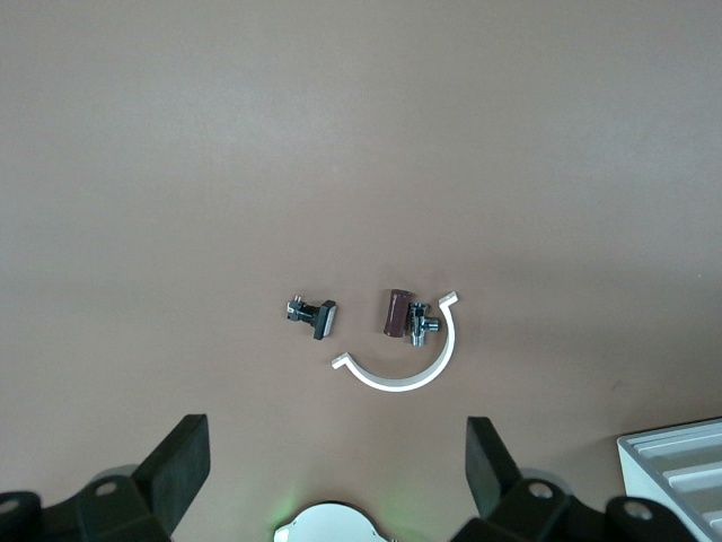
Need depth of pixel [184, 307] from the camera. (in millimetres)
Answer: That's 633 millimetres.
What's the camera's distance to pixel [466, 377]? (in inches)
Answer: It's about 24.7 inches away.
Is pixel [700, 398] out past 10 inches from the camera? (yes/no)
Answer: Yes.
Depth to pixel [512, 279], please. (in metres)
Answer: Roughly 0.595 metres from the viewpoint.
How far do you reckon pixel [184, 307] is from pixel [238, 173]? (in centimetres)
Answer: Around 21.1 centimetres, point to point.
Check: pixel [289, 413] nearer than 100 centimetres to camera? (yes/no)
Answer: Yes.
